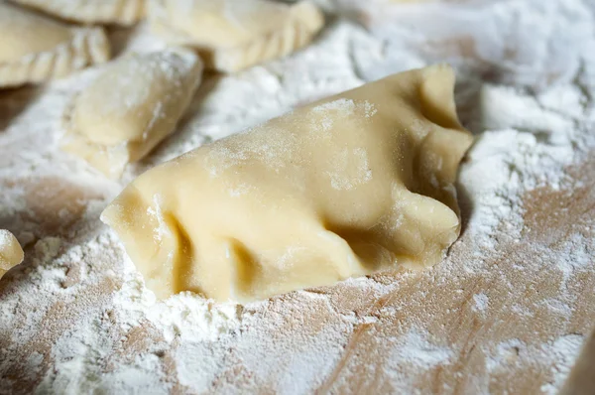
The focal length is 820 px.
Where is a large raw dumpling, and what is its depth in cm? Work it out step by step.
Location: (304, 197)
Opposite edges: (129, 253), (471, 140)
Size in the image = √((471 − 129)² + (253 − 140)²) = 360 px
Actual size ≈ 8.7 cm
Distance from the camera = focal length × actual size / size in the image = 820 × 8.7 / 360 = 19.8 cm
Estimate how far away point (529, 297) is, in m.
0.19
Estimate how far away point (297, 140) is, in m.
0.20
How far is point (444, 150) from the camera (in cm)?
21.7
